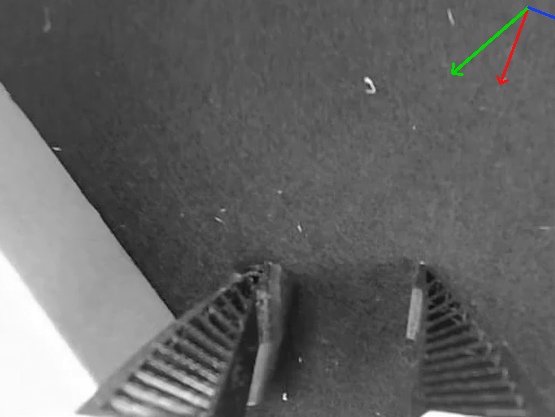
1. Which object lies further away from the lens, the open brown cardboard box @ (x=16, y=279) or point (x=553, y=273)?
the open brown cardboard box @ (x=16, y=279)
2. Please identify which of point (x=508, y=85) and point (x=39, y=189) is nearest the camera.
point (x=508, y=85)
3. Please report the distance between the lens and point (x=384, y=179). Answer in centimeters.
12.6 cm
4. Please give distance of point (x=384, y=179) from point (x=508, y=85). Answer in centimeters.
3.6 cm
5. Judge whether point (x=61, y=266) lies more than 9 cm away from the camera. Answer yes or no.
yes
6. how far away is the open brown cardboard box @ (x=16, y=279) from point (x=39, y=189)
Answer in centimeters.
3.3 cm
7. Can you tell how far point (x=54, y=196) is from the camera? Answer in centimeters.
15.7 cm
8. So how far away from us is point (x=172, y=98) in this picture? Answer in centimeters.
14.6 cm
